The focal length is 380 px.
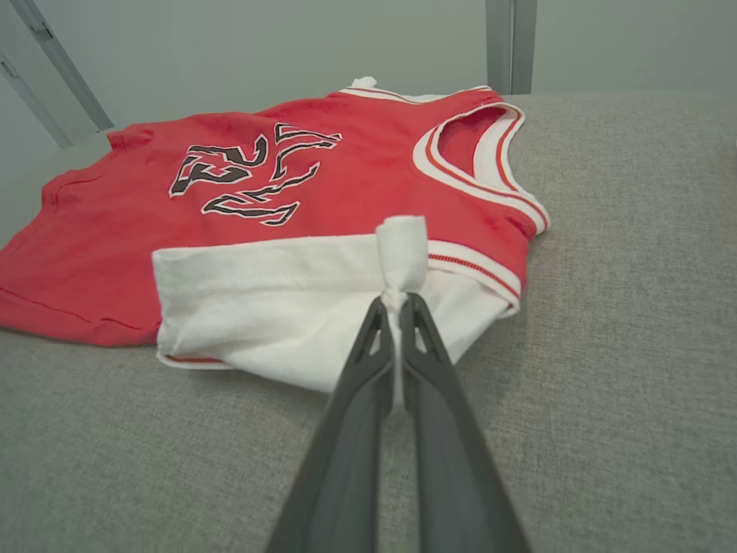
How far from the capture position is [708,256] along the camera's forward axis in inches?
5.97

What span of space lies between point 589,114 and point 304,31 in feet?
1.676

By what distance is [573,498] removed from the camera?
4.35 inches

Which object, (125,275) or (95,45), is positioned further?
(95,45)

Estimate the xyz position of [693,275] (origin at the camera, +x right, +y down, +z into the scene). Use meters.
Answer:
(0.135, 0.000, 0.147)

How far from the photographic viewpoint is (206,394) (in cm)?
16.4

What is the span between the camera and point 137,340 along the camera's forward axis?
0.640ft

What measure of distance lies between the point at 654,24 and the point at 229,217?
571mm

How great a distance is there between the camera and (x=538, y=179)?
21.1 centimetres

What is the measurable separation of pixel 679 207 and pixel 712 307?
63mm

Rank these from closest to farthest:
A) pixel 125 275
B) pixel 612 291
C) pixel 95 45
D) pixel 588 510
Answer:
pixel 588 510 → pixel 612 291 → pixel 125 275 → pixel 95 45

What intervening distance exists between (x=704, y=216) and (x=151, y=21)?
2.819ft

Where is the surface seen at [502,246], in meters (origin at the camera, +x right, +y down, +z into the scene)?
(0.055, -0.012, 0.152)

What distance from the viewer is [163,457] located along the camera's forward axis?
15.3 centimetres

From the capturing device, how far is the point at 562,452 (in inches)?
4.67

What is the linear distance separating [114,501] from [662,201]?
0.278 meters

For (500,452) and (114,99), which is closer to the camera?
(500,452)

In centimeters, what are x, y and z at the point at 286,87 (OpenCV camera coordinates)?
(-14.6, -34.0, 68.1)

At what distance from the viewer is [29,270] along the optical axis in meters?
0.245

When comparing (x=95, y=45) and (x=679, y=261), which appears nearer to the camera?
(x=679, y=261)

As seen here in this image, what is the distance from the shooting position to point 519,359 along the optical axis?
0.142m

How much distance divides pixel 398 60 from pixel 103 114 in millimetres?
726

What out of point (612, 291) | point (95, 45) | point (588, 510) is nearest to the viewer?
point (588, 510)
